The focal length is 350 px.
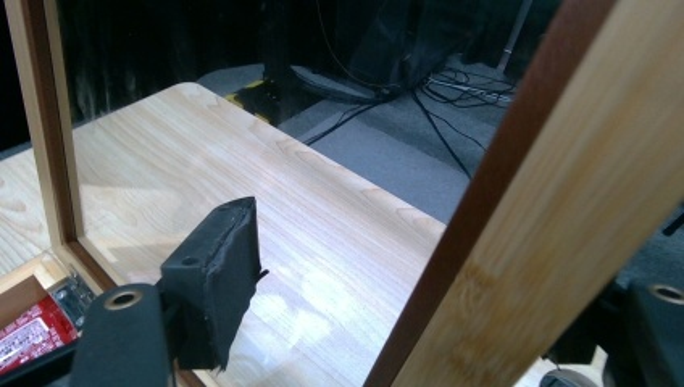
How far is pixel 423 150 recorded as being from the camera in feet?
4.694

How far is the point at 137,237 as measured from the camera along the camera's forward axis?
1.025ft

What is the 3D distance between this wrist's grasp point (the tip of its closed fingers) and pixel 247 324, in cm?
19.7

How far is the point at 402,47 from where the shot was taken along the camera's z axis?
1.423 metres

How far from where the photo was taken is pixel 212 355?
7.1 cm

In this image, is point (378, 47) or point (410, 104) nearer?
point (378, 47)

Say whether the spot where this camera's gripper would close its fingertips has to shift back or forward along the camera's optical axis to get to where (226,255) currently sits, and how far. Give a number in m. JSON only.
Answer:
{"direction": "back", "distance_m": 0.036}

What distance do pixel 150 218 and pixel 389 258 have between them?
8.85 inches

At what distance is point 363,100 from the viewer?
1.650 m

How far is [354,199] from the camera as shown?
35.8 cm

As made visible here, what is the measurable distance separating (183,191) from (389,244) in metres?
0.212

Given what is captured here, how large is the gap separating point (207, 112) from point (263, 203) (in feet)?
0.583

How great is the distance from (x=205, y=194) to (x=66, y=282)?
161mm

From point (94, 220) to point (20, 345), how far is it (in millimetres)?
149

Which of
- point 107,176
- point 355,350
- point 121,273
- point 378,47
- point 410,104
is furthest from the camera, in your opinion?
point 410,104

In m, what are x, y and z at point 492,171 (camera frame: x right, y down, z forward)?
(0.026, -0.004, 0.061)

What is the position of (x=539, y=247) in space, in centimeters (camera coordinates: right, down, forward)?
(3.0, 0.8, 5.3)

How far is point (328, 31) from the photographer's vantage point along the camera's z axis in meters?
1.408

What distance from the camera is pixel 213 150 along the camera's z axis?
1.299 feet

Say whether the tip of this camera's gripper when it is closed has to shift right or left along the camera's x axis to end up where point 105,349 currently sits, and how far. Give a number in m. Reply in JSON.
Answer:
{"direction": "left", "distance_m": 0.045}

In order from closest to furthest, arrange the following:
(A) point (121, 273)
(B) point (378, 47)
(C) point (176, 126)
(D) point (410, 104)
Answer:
(A) point (121, 273), (C) point (176, 126), (B) point (378, 47), (D) point (410, 104)

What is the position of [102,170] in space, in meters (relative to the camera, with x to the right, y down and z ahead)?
(-0.252, -0.024, 0.368)

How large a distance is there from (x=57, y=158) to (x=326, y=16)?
54.13 inches

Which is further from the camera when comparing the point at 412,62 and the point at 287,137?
the point at 412,62

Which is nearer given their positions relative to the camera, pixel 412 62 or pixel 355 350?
pixel 355 350

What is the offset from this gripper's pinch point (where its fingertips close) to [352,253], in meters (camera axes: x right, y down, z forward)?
(0.001, 0.048, 0.201)

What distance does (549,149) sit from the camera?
0.163ft
